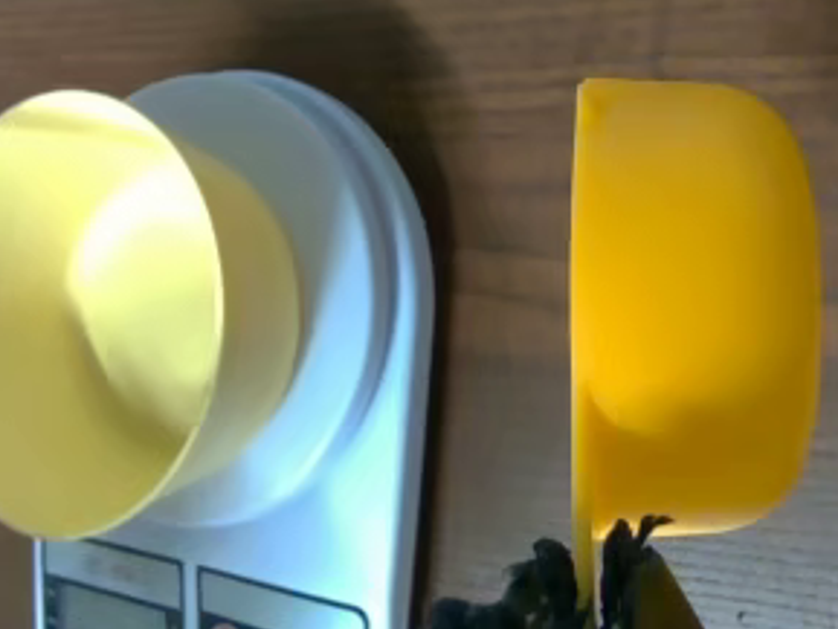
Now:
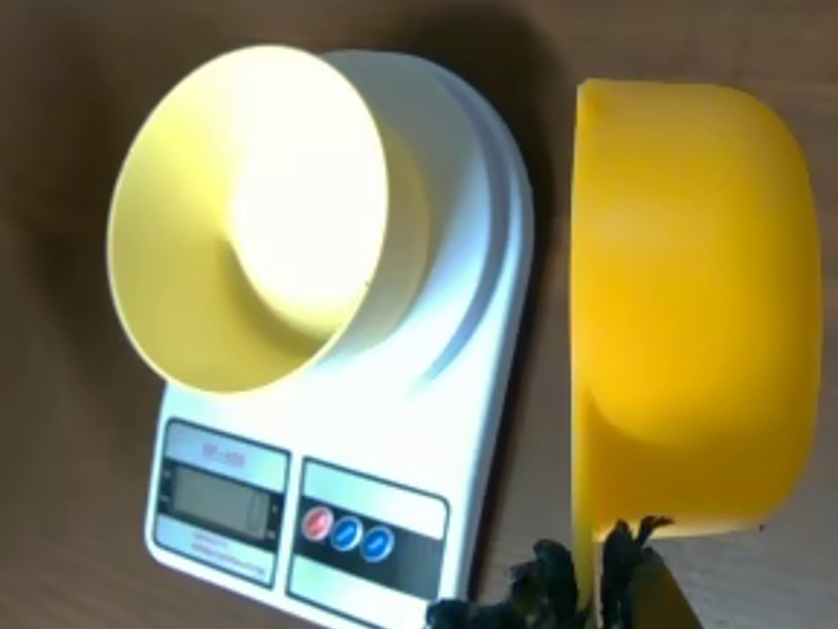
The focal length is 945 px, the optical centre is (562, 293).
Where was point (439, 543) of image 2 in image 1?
out of view
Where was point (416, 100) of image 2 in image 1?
[264, 126]
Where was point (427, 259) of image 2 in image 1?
[302, 317]
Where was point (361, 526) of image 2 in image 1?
out of view
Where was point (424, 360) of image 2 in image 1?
[321, 440]
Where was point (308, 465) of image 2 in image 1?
[204, 575]
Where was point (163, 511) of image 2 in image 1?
out of view
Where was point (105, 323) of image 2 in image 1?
out of view
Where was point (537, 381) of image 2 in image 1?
[459, 450]
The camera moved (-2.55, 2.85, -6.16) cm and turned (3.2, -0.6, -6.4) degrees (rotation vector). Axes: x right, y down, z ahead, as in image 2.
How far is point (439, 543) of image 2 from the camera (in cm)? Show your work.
Match in image 1: out of view, so can't triangulate
Estimated depth ≈ 33.4 cm
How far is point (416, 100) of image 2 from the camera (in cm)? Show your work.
Match in image 1: (264, 126)
Lens distortion: small
Corrected for the turn = (264, 126) rotated by (-3.2, 0.6, 6.4) degrees = (295, 149)
Disparity in x = 295 − 416 = -121 px
Pixels from centre = 295 − 562 = -267 px
Depth = (focal length × move right − pixels from centre × move ahead) ÷ disparity = (945 × (-2.55) − (-267) × (-6.16)) ÷ (-121) = (-2409.75 − 1644.72) ÷ (-121) = -4054.47 ÷ (-121) = 33.5 cm
